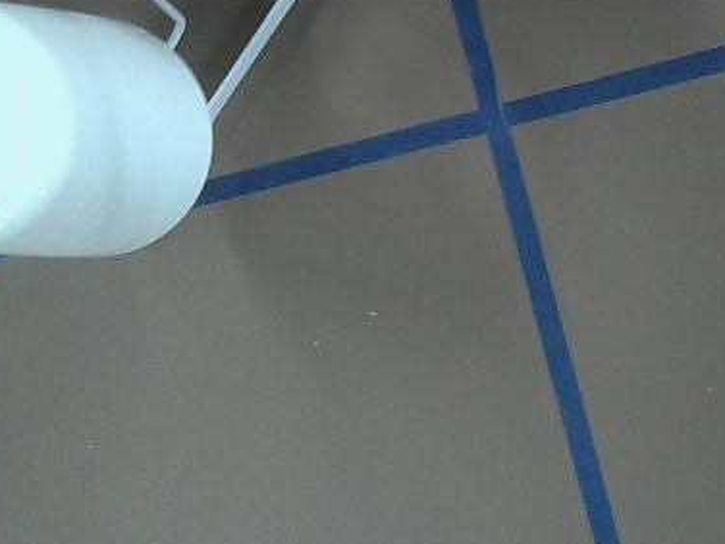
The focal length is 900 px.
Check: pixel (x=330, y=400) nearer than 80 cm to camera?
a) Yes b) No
a)
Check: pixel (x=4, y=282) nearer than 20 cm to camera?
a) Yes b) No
b)
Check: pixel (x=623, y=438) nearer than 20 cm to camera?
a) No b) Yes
a)
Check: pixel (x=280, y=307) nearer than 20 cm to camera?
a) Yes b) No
b)
